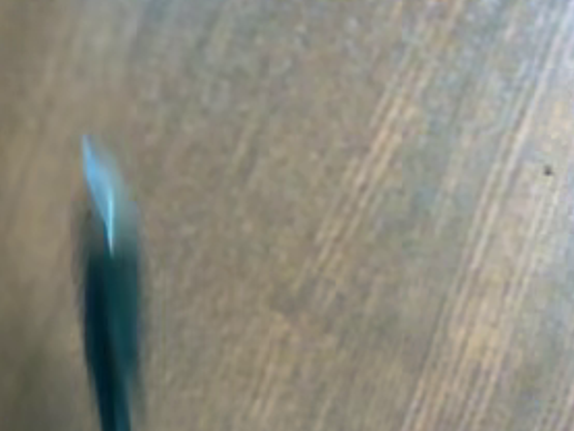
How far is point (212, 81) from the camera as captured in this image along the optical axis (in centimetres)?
21.8

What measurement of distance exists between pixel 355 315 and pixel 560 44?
91 mm

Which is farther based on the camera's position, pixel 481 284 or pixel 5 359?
pixel 5 359

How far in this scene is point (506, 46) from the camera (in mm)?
203

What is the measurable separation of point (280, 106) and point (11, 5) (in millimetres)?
108

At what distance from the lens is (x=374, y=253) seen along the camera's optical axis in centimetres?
20.8

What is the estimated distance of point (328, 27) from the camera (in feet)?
0.696

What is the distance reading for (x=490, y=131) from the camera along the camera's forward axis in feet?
0.668

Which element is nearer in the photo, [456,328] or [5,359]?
[456,328]

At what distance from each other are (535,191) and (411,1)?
2.51 inches

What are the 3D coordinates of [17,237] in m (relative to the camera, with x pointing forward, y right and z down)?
(0.230, -0.097, 0.008)

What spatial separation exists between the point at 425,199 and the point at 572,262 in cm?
4.0

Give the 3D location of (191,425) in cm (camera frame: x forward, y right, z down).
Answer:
(21.7, -3.1, 6.9)

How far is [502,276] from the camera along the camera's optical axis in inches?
7.95

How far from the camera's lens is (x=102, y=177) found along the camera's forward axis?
22.5 centimetres

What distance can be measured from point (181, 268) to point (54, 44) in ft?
0.302

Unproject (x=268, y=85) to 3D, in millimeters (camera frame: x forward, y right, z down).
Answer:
(215, -7, -40)

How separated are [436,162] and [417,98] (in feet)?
0.063

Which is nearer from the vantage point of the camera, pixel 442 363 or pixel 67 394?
pixel 442 363

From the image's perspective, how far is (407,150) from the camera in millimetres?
207

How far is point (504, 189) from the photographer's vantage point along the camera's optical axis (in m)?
0.202
